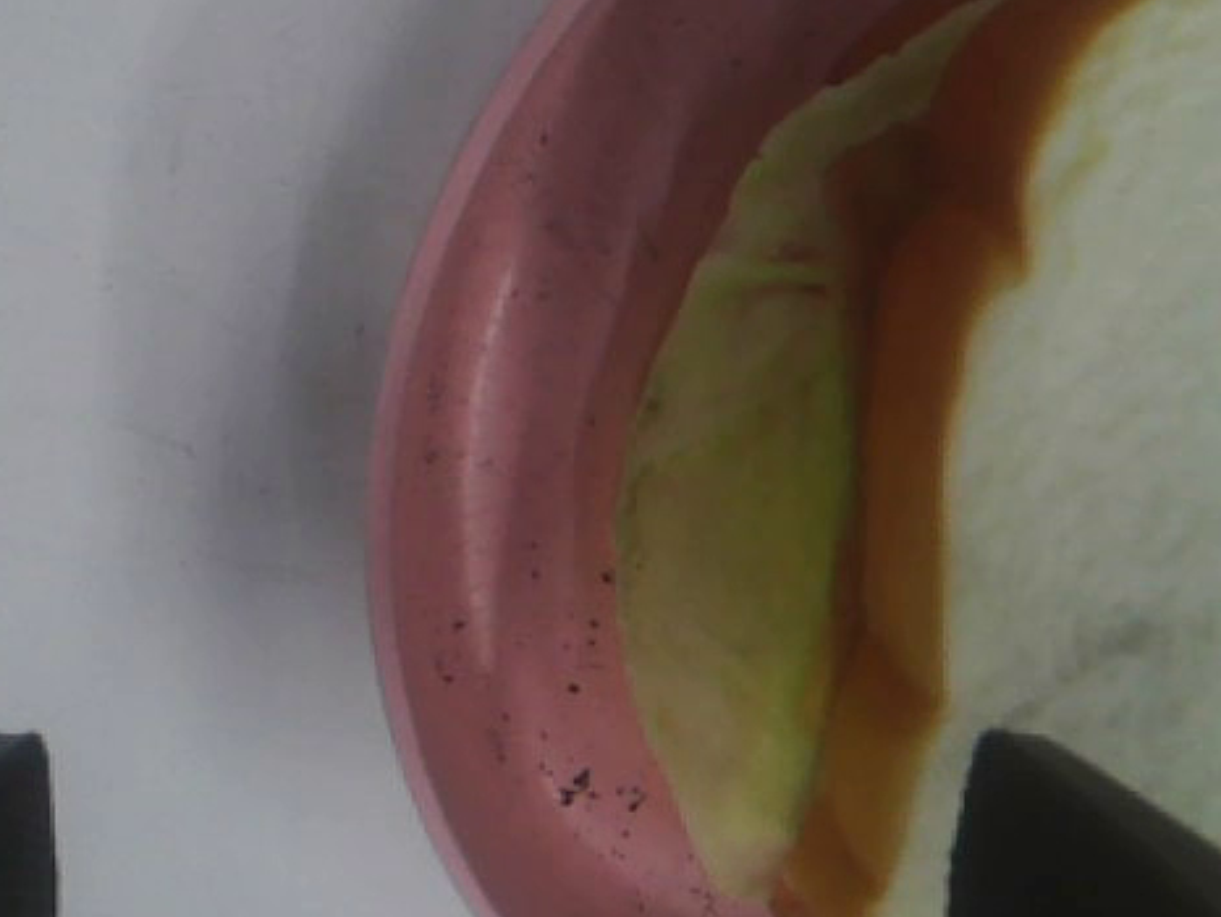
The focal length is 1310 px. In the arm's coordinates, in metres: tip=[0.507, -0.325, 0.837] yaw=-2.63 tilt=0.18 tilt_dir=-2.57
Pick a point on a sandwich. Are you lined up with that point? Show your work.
Sandwich: pixel (1167, 436)
Spot straight below the gripper: (415, 544)
Gap right in the picture ≈ 0.088 m
Gap up in the picture ≈ 0.023 m
Picture right, in the arm's axes = (cos(yaw), sin(yaw)) = (cos(-2.63), sin(-2.63)) = (-0.872, -0.490)
Picture up, in the arm's axes = (-sin(yaw), cos(yaw)) = (0.490, -0.872)
Move = gap right × picture right + gap up × picture up = 0.088 × (-0.872, -0.490) + 0.023 × (0.490, -0.872) = (-0.065, -0.063) m
New position = tip + move = (0.507, -0.325) + (-0.065, -0.063) = (0.442, -0.388) m
Distance to move = √((-0.065)² + (-0.063)²) = 0.091 m
Lined up (within 0.02 m)? 0.091 ≥ 0.02, so no
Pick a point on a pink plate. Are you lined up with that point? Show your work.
Pink plate: pixel (472, 593)
Spot straight below the gripper: (415, 544)
Gap right in the picture ≈ 0.009 m
Gap up in the picture ≈ -0.012 m
Picture right, in the arm's axes = (cos(yaw), sin(yaw)) = (cos(-2.63), sin(-2.63)) = (-0.872, -0.490)
Picture up, in the arm's axes = (-sin(yaw), cos(yaw)) = (0.490, -0.872)
Move = gap right × picture right + gap up × picture up = 0.009 × (-0.872, -0.490) + (-0.012) × (0.490, -0.872) = (-0.014, 0.006) m
New position = tip + move = (0.507, -0.325) + (-0.014, 0.006) = (0.493, -0.319) m
Distance to move = √((-0.014)² + 0.006²) = 0.015 m
Lined up (within 0.02 m)? 0.015 < 0.02, so yes
